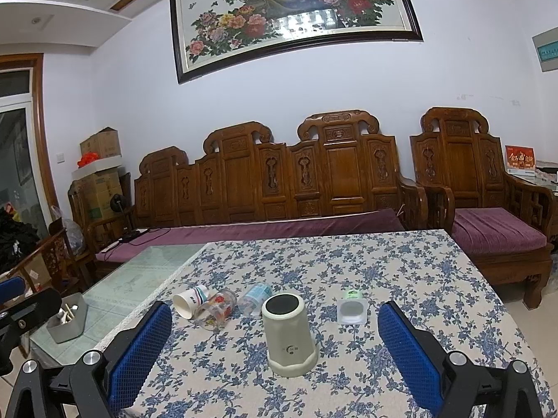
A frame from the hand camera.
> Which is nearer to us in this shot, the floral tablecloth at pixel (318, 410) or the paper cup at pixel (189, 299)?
The floral tablecloth is closest.
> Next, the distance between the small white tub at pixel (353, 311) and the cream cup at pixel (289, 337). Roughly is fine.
About 19 cm apart.
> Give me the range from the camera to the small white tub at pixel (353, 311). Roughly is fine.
Somewhere near 50 cm.
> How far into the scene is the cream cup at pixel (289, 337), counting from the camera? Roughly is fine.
Roughly 37 cm.
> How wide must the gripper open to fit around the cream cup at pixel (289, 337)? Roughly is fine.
It's about 7 cm across.
